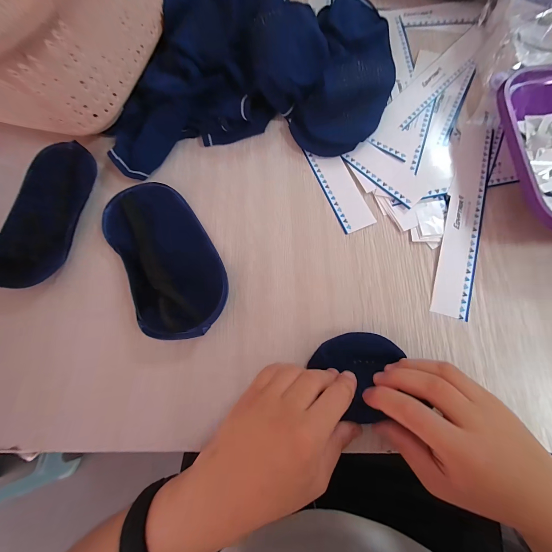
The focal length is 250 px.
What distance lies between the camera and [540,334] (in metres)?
0.224

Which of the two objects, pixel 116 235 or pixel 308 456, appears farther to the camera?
pixel 116 235

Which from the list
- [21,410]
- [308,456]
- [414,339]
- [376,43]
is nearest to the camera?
[308,456]

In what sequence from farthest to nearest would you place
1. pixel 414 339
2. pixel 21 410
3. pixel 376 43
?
pixel 376 43 → pixel 21 410 → pixel 414 339

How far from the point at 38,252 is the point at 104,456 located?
4.364 ft

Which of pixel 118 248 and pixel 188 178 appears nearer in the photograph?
pixel 118 248

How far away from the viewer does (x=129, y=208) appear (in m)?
0.265

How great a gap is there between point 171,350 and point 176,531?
131mm

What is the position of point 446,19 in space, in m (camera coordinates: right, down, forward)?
(0.225, -0.339, 0.328)

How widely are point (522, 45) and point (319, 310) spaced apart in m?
0.359

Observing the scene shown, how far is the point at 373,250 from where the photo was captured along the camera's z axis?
252 mm

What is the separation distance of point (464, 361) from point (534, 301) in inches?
3.53

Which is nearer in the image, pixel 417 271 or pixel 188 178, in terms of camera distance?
pixel 417 271

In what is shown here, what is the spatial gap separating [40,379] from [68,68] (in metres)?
0.295

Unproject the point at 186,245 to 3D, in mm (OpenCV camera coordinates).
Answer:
(-90, -31, 250)

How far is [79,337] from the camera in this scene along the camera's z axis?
25.5 cm

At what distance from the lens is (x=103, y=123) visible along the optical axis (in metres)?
0.280

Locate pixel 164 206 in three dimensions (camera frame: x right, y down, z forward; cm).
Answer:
(-11.8, -7.4, 26.3)

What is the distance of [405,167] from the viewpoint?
267mm

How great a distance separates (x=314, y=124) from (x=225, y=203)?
0.431 ft

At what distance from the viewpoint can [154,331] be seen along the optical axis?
0.221m

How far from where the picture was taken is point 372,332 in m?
0.231

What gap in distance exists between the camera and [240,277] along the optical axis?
253 mm
